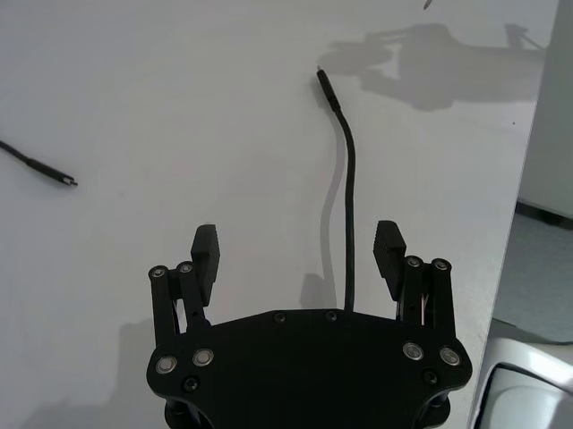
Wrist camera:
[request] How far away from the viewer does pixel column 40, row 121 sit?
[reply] approx. 26.4 centimetres
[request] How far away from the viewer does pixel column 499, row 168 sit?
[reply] approx. 25.3 centimetres
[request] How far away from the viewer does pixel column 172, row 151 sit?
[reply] approx. 25.3 centimetres
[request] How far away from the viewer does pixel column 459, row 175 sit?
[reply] approx. 24.9 centimetres
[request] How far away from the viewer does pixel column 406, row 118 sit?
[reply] approx. 26.7 centimetres
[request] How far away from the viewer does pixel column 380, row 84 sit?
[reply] approx. 28.0 centimetres
